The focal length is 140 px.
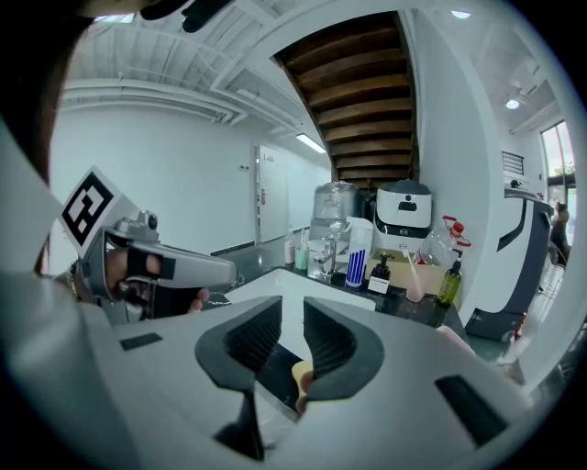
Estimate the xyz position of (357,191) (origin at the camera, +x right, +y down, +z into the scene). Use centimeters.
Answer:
(75.1, -44.7, 150.2)

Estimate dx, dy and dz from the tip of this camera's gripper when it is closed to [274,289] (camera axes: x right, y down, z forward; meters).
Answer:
(-0.076, 0.216, 0.478)

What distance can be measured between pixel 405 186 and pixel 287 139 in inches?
117.84

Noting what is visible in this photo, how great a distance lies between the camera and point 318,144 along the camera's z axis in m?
3.027

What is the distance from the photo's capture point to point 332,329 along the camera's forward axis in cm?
7.4

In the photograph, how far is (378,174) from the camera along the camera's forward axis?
201.3 cm

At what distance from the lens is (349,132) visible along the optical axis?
1.578 metres

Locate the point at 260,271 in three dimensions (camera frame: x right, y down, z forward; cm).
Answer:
(-14.6, 18.5, 58.6)

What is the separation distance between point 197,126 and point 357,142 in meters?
2.431

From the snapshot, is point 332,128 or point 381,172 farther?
point 381,172

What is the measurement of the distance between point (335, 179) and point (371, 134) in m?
1.073

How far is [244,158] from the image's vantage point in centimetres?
231.8

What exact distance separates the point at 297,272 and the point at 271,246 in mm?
2237

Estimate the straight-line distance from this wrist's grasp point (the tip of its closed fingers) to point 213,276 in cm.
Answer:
6.9

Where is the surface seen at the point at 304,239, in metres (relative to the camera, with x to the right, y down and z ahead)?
(0.056, 0.046, 0.649)

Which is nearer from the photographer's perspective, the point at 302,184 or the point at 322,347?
the point at 322,347

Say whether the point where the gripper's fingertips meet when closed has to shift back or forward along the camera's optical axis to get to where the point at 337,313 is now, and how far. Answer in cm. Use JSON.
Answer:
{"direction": "back", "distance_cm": 2.8}

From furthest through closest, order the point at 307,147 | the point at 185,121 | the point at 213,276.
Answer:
the point at 307,147
the point at 185,121
the point at 213,276

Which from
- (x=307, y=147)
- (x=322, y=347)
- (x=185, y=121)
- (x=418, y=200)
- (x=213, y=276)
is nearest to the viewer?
(x=322, y=347)

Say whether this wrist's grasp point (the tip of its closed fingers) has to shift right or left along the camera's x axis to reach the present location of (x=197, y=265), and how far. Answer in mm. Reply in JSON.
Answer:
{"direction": "left", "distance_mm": 77}

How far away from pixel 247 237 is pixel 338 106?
8.471 feet

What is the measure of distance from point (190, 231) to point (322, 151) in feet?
11.671

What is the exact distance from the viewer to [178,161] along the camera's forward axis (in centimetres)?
148.1

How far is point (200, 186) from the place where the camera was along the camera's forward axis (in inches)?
70.94

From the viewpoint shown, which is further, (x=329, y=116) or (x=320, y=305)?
(x=329, y=116)

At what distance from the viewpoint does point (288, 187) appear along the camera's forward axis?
3.334 meters

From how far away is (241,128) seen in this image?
83.92 inches
